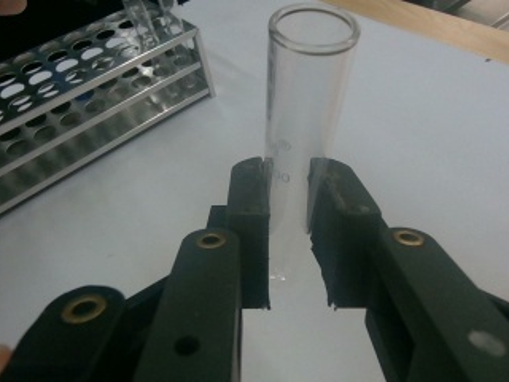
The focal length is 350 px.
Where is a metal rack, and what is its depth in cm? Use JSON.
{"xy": [56, 104], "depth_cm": 26.6}
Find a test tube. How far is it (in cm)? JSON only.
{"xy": [314, 31], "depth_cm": 7.1}
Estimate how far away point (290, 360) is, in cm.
19.6
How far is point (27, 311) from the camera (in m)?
0.234
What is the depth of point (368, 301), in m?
0.084
